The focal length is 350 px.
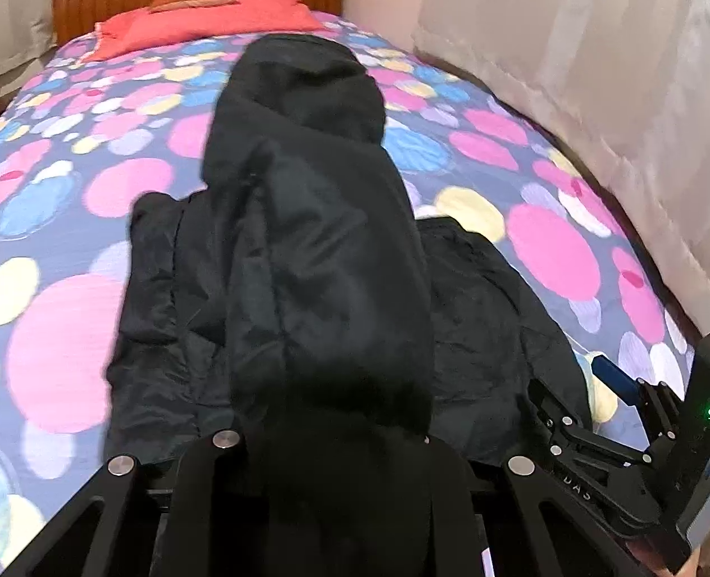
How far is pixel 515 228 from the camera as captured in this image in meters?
0.432

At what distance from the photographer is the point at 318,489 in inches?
2.64

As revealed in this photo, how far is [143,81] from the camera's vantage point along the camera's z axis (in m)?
0.626

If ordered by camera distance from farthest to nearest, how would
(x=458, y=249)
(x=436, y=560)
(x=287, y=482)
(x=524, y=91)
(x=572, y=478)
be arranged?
(x=524, y=91) > (x=458, y=249) > (x=572, y=478) > (x=287, y=482) > (x=436, y=560)

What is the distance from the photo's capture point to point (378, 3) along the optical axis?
42.37 inches

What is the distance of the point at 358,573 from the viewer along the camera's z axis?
0.170ft

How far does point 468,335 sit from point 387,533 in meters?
0.241

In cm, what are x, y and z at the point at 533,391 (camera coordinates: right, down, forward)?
(12.2, 6.8, 20.5)

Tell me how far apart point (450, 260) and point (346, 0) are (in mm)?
1711

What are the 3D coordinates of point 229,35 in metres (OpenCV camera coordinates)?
(-0.428, -0.914, 0.940)

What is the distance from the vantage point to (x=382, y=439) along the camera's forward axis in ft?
0.258

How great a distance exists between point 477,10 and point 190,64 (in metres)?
0.778

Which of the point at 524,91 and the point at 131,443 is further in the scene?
the point at 524,91

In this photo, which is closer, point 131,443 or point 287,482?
point 287,482

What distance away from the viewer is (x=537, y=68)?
58.7 centimetres

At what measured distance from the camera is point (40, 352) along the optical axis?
0.221m

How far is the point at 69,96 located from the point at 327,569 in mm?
1084

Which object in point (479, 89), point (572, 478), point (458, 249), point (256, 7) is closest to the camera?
point (572, 478)

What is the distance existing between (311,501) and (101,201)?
1.507 ft

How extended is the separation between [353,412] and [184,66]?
3.221ft

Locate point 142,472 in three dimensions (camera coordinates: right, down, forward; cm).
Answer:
(-4.9, 4.4, 6.2)

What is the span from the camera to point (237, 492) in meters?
0.065

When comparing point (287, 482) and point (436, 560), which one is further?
point (287, 482)
